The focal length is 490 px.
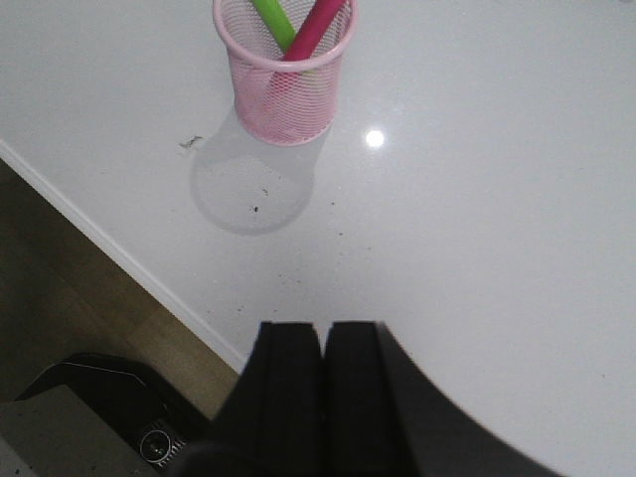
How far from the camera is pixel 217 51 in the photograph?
0.412 meters

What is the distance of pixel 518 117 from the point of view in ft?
1.343

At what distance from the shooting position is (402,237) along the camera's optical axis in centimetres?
36.5

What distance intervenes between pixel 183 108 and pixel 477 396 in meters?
0.303

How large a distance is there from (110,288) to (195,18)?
898mm

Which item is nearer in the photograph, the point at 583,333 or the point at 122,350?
the point at 583,333

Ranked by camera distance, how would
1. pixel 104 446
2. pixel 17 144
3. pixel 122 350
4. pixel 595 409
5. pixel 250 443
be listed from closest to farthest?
pixel 250 443 → pixel 595 409 → pixel 17 144 → pixel 104 446 → pixel 122 350

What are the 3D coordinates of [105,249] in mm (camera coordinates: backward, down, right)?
(-348, 16, -148)

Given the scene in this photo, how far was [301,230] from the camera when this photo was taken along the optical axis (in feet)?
1.186

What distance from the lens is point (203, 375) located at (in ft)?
3.628

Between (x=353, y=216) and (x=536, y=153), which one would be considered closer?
(x=353, y=216)

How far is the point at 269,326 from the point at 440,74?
1.193 ft

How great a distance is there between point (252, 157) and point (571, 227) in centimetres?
25.0

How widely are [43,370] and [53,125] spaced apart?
915 millimetres

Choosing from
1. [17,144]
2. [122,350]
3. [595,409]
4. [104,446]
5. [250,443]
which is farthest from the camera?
[122,350]

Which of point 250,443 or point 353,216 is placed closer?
point 250,443

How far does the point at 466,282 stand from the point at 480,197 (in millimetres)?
71

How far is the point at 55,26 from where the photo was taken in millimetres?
409

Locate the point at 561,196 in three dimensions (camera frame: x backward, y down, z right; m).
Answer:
(-0.386, -0.024, 0.193)

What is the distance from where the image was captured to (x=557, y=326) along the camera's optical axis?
0.349m

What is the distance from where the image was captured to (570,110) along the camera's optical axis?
1.363ft

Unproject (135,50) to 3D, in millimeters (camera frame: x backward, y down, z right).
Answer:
(-407, -146, -148)

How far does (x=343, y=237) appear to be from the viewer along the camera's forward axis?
1.187 ft
